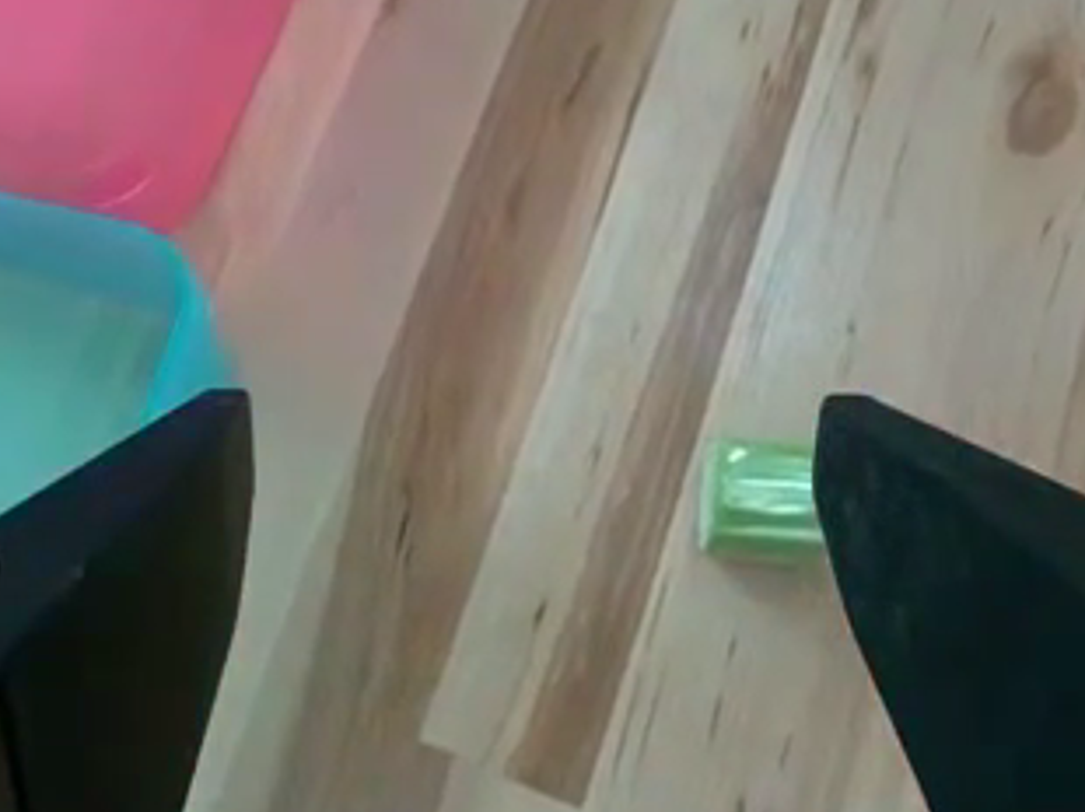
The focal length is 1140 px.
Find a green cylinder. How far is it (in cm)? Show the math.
Position in the image: (764, 498)
Edge pixels: (759, 442), (759, 561)
Size in the image = 561 − 442 = 119 px
Actual size ≈ 2.9 cm
Distance = focal length × actual size ÷ size in the image = 1140 × 2.9 ÷ 119 = 27.8 cm
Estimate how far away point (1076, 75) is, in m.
0.33
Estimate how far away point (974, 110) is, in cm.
32.9
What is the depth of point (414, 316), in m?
0.33
